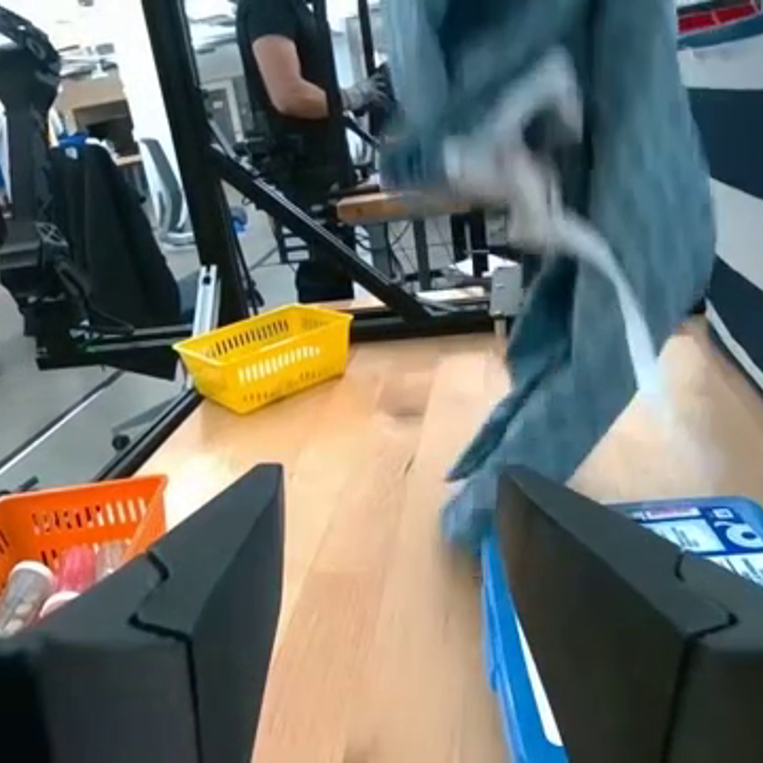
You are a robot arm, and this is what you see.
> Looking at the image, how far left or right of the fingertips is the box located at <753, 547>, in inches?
6.9 to the right
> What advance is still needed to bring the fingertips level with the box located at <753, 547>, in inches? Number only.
6.4
